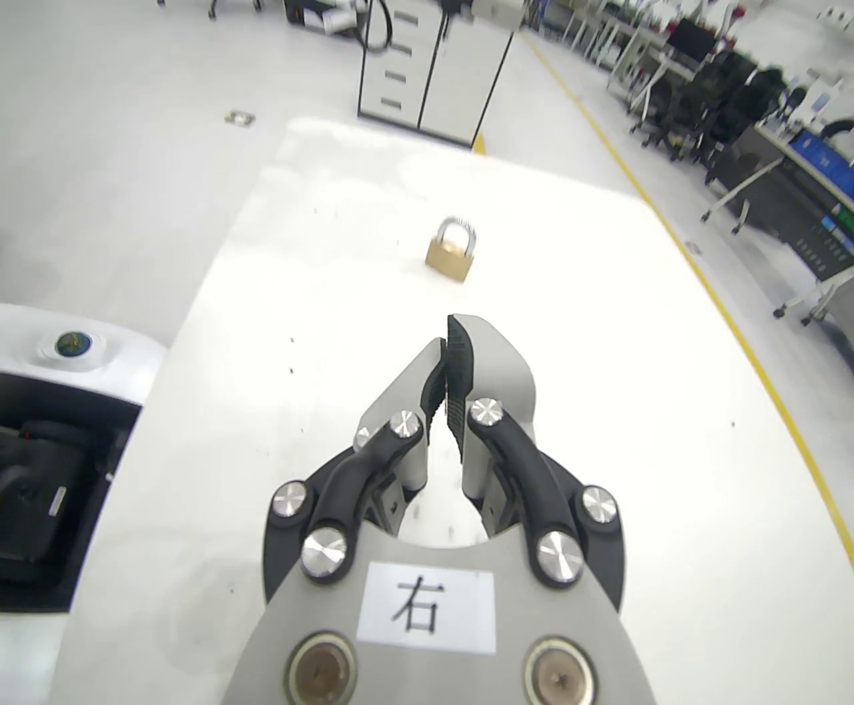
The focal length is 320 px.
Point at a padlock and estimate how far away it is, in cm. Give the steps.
Location: (446, 258)
Opposite edges: (433, 238), (472, 255)
Apparent size = sqrt((472 - 433)^2 + (255 - 238)^2) = 43 px
Real size ≈ 4.1 cm
Depth = focal length * real size / apparent size = 320 * 4.1 / 43 = 30.5 cm
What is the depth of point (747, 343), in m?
1.716
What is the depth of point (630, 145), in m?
3.092
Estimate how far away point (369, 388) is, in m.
0.238
